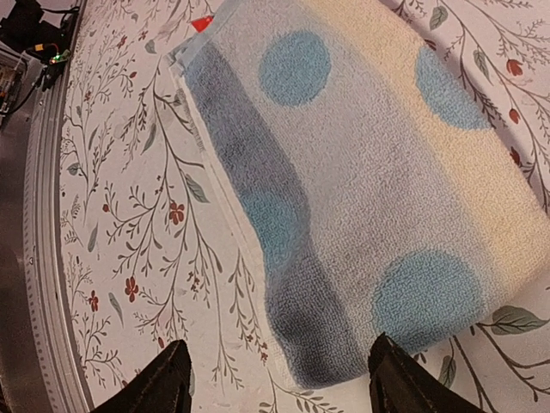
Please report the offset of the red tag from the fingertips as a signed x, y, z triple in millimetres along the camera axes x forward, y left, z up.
[106, 61, 197]
